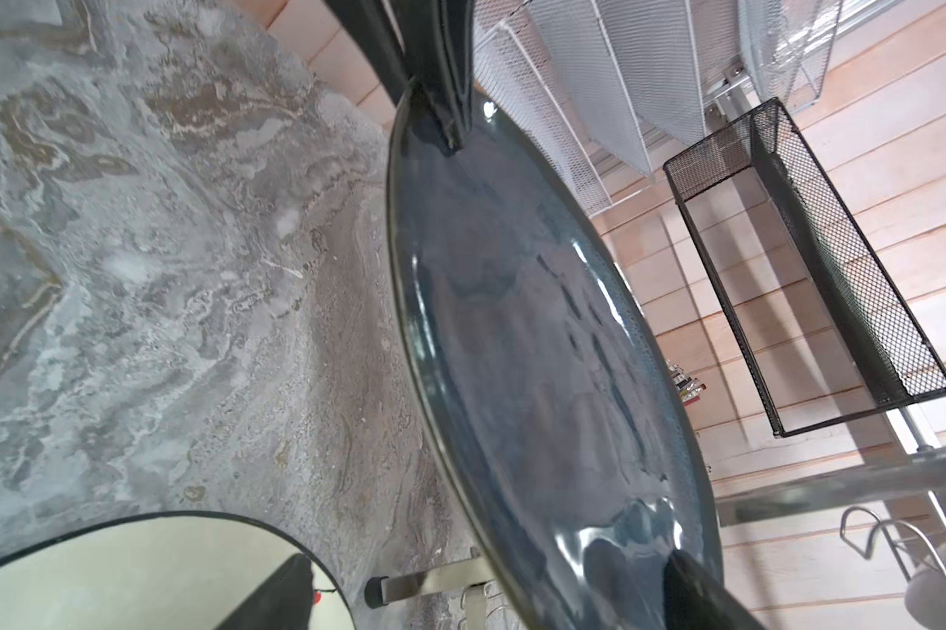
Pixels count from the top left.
In order to align with the cream floral plate near x=121, y=615, should the arm translate left or right? -> Left.
The cream floral plate near x=121, y=615: how far in front of the fingers, along the direction the hand points? Roughly is fine. -> 32 millimeters.
Which direction, up or down in its own view, must the hand go to point right at the cream floral plate near x=121, y=615? -> Down.
